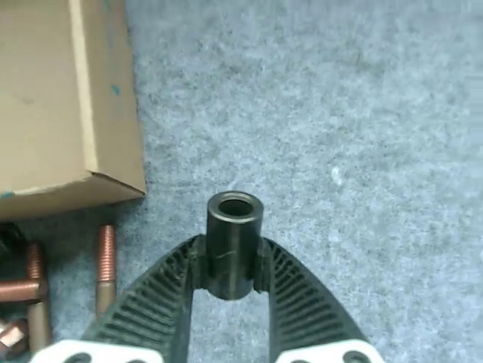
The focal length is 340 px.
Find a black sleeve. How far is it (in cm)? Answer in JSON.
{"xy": [233, 234], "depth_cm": 10.6}
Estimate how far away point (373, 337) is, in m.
0.161
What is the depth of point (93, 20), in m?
0.155
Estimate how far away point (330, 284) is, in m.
0.167
